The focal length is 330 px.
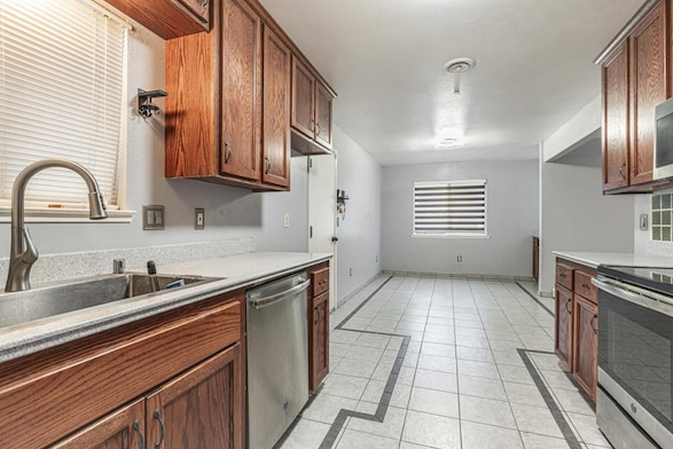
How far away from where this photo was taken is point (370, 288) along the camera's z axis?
5.48m

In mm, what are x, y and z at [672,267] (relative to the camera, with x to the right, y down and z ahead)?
(1780, 226, 1780)

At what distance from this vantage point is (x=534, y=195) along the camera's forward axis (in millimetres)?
6136

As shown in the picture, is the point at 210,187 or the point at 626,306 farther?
the point at 210,187

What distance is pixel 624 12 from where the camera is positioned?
1831mm

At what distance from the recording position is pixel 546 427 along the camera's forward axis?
6.03 feet

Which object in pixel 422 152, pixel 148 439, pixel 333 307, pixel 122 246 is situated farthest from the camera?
pixel 422 152

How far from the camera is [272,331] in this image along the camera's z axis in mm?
1554

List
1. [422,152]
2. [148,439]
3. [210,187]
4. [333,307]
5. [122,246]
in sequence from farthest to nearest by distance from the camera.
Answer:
[422,152] → [333,307] → [210,187] → [122,246] → [148,439]

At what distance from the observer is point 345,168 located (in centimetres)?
455

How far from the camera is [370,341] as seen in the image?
10.2 feet

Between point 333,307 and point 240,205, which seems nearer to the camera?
point 240,205

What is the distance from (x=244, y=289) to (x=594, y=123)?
3.53 m

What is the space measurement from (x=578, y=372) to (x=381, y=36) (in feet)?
8.21

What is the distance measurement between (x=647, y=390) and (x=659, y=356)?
180mm

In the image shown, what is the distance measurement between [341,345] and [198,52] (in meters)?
2.49

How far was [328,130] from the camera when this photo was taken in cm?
283

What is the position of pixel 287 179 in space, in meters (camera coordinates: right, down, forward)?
(-0.33, -0.31, 2.23)

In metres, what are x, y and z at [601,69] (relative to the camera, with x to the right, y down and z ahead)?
(1.94, -1.14, 2.44)

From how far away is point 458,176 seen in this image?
653 centimetres

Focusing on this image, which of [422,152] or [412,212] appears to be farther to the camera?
[412,212]

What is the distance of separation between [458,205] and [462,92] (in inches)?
155

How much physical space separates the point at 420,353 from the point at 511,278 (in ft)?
14.0
